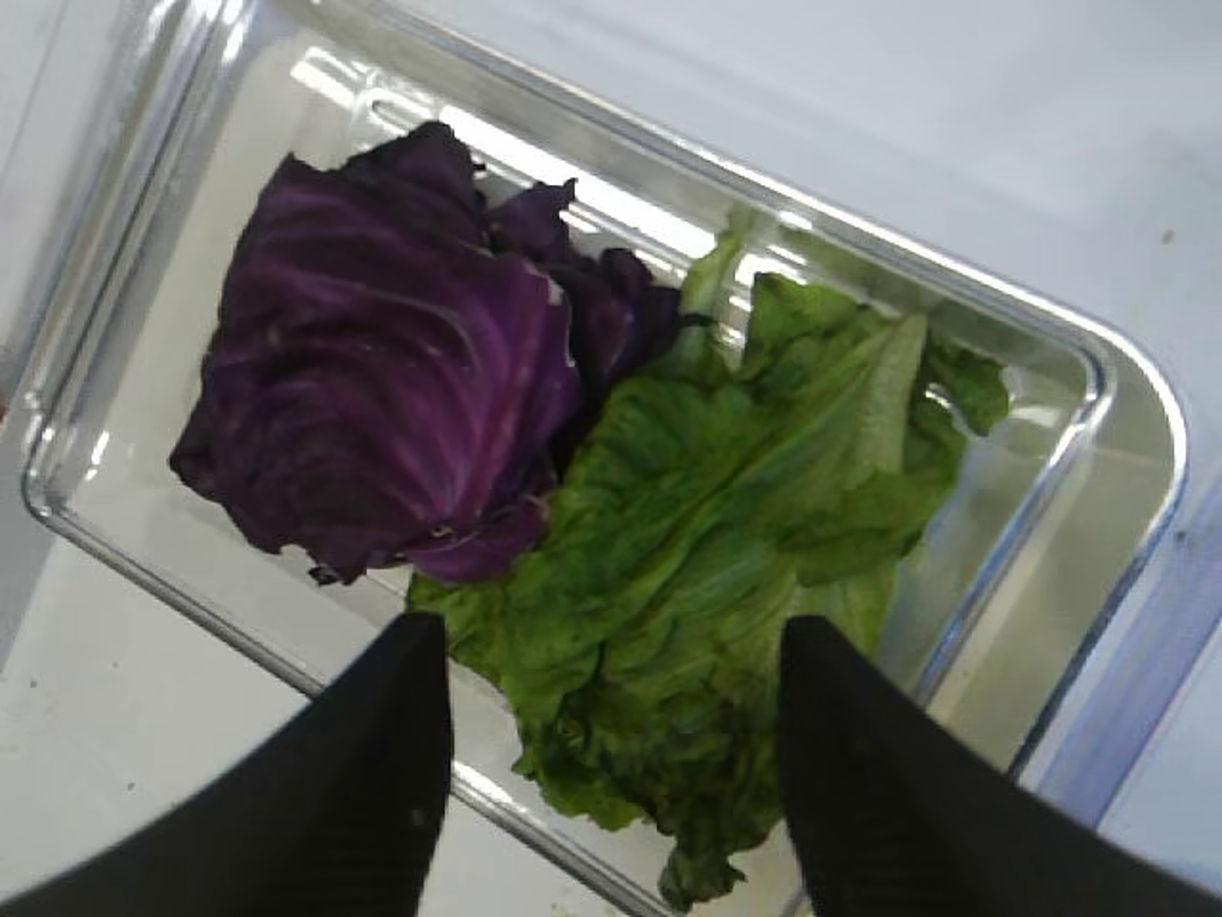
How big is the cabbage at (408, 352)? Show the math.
Physical size ~ 10.0 cm
Edges: (276, 553), (513, 194)
Size in the image = sqrt((513 - 276)**2 + (553 - 194)**2) = 430 px
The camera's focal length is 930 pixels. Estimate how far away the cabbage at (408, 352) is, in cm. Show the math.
Depth = focal length * physical size / size in the image = 930 * 10.0 / 430 = 21.6 cm
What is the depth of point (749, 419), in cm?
20.2
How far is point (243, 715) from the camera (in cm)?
25.8
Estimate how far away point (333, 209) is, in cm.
20.6
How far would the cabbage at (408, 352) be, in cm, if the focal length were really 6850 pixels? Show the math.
Depth = focal length * physical size / size in the image = 6850 * 10.0 / 430 = 159.3 cm
